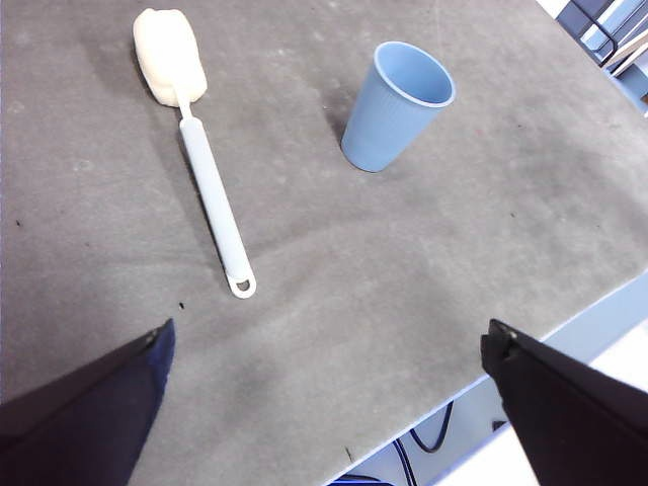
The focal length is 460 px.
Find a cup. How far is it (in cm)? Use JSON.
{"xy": [395, 106], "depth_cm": 40.2}
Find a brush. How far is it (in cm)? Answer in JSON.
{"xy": [208, 182], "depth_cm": 36.9}
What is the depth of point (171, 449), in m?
0.280
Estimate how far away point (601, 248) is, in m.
0.569
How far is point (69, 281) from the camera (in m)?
0.307
